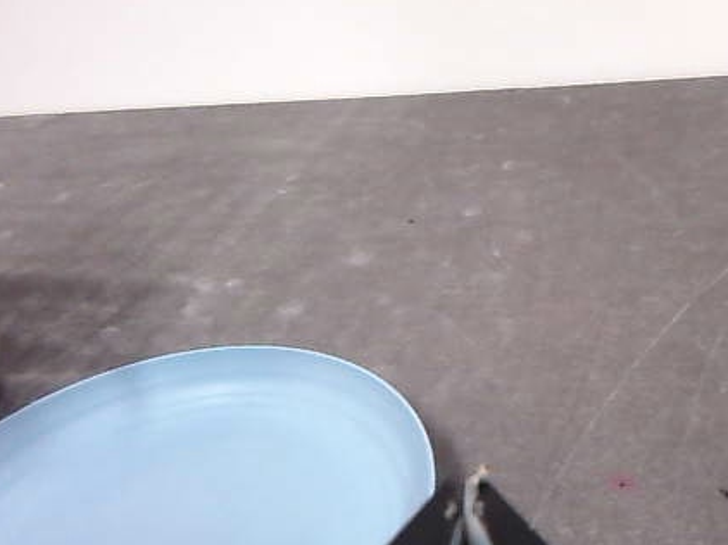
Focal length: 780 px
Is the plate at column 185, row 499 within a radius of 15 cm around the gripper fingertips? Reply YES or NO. NO
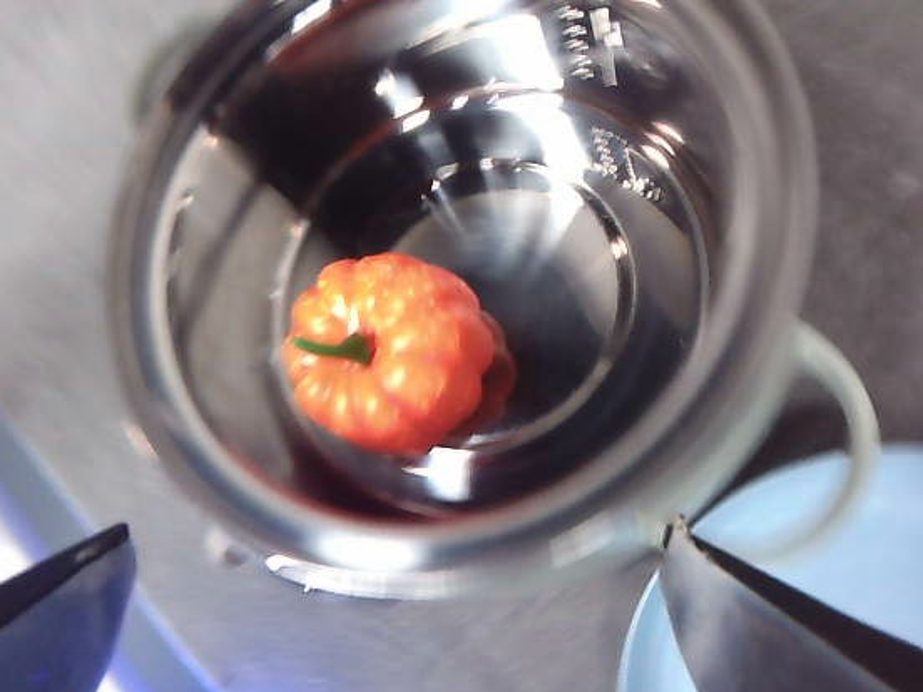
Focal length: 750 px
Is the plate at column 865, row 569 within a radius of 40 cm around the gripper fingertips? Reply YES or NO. YES
